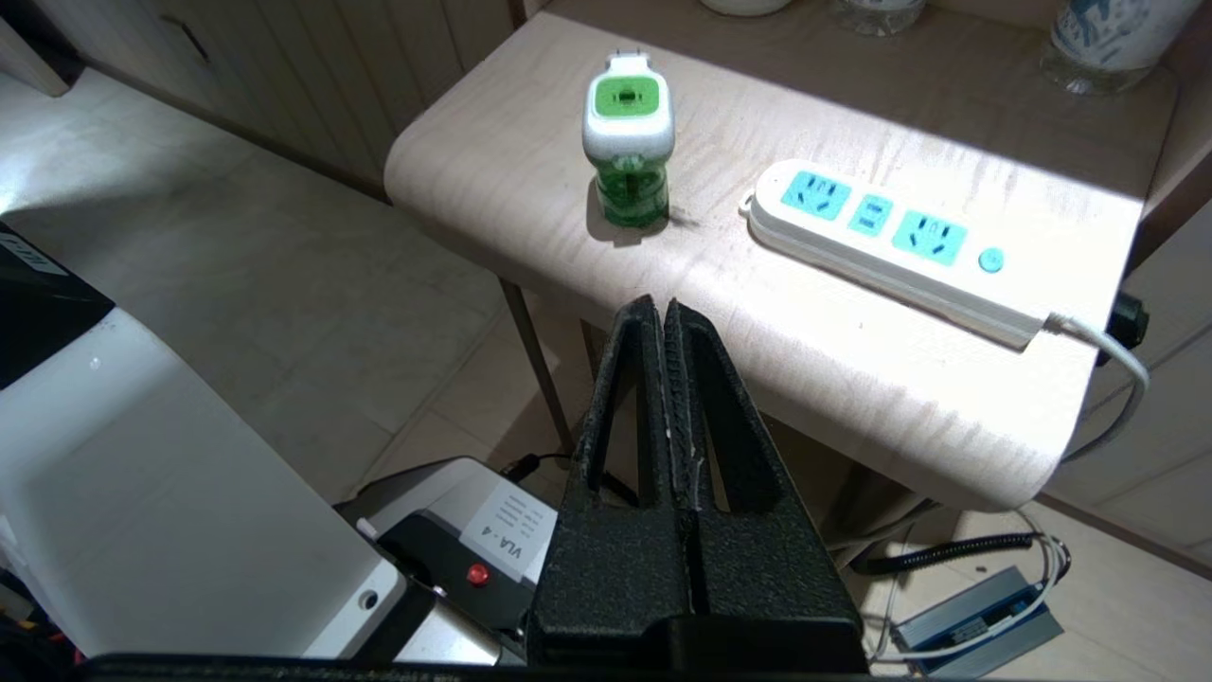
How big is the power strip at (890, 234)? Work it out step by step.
Physical size: about 15.3 cm
Edges: (758, 179), (1028, 292)
Apparent size = sqrt((1028 - 758)^2 + (292 - 179)^2) = 293 px
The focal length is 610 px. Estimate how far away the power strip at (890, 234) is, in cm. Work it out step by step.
Distance from the camera = focal length * physical size / apparent size = 610 * 15.3 / 293 = 31.9 cm
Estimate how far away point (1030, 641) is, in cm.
91.1
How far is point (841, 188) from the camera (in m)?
0.346
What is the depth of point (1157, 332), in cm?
66.4
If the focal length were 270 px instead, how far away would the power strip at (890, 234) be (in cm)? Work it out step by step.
Distance from the camera = focal length * physical size / apparent size = 270 * 15.3 / 293 = 14.1 cm
